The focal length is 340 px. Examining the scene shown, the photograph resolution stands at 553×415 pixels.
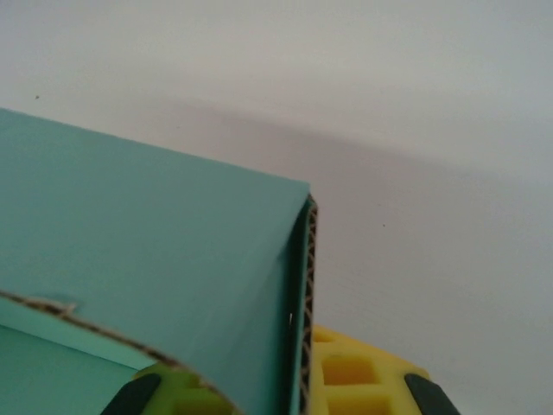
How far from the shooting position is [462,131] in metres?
0.257

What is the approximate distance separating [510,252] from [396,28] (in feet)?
0.766

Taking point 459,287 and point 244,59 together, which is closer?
point 459,287

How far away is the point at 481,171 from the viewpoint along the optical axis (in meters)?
0.239

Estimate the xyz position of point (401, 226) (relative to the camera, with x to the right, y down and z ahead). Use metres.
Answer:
(0.085, 0.014, 0.231)

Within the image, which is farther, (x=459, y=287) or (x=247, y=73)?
(x=247, y=73)

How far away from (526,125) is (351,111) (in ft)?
0.428

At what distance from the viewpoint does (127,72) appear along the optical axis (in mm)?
373

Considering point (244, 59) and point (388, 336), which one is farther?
point (244, 59)

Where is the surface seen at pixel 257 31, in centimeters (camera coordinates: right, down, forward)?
(-2.2, -18.9, 36.3)

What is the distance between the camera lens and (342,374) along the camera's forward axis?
2.83 inches

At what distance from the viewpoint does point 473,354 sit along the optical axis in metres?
0.189

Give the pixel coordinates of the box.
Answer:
(147, 225)

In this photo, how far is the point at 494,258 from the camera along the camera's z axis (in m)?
0.210

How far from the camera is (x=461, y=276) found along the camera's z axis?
20.9 centimetres

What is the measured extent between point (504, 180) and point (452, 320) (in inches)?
4.21

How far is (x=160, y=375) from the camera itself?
0.063m

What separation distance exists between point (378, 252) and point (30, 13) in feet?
1.907
